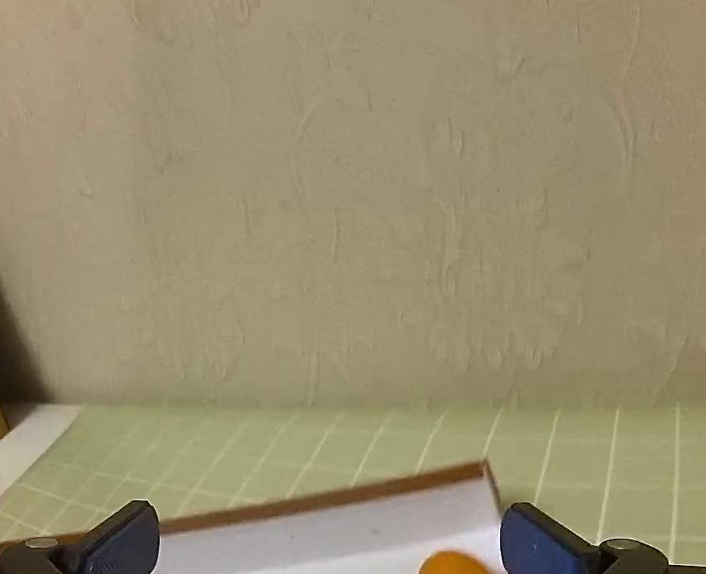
- Of the spot at pixel (x=278, y=519) and the spot at pixel (x=306, y=376), which has the smaller depth?
- Closer: the spot at pixel (x=278, y=519)
- How far does the camera sit from the spot at pixel (x=418, y=274)? No need to be exact.
- It's 40 centimeters away.
- Checking: how far is the spot at pixel (x=431, y=249) from my camera right now? No need to be exact.
- The depth is 39 centimeters.
- How far does the spot at pixel (x=418, y=274) sit from the spot at pixel (x=306, y=376)? No need to be exact.
- About 14 centimeters, straight-line.
- Say the depth of the spot at pixel (x=268, y=565). No need to be exact.
- It's roughly 31 centimeters from the lens.
- What depth does the camera see the spot at pixel (x=170, y=499) at? No need to be exact.
- Roughly 39 centimeters from the viewpoint.
- distance from the spot at pixel (x=278, y=519) to the spot at pixel (x=268, y=565)? No need to be exact.
- Best guess: 3 centimeters.
